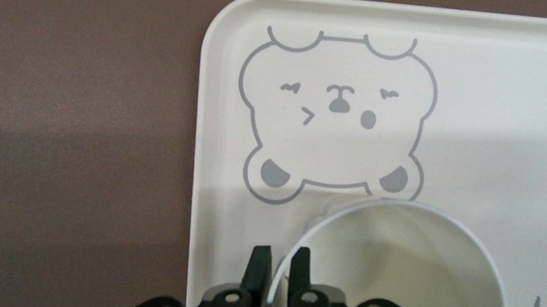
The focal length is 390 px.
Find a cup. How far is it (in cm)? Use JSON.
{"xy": [399, 251], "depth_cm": 19.4}
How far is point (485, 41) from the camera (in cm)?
20.7
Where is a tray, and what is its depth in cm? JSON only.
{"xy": [476, 115], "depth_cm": 20.7}
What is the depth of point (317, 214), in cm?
19.9
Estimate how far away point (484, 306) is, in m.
0.15
